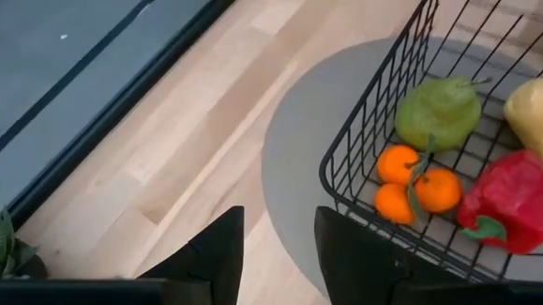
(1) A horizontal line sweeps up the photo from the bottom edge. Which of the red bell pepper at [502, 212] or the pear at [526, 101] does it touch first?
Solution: the red bell pepper
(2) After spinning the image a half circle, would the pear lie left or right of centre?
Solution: left
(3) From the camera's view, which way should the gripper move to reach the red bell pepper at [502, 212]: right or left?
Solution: right
